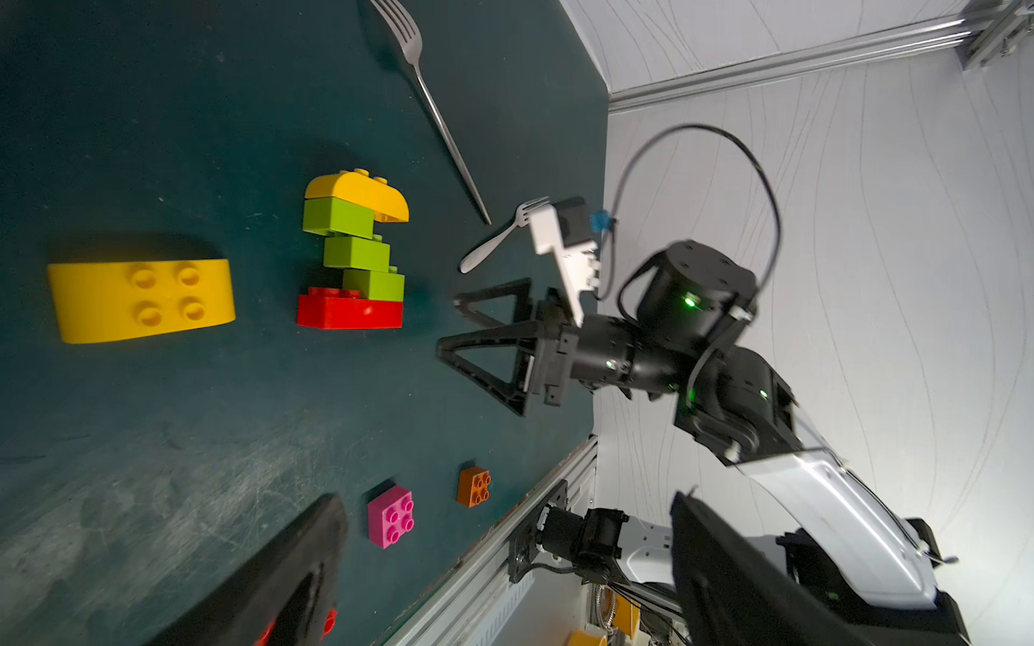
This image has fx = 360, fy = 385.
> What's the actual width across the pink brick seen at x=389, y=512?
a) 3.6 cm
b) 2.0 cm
a
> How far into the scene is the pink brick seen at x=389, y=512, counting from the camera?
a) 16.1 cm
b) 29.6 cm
b
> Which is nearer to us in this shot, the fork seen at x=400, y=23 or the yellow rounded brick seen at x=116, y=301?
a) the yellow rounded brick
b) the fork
a
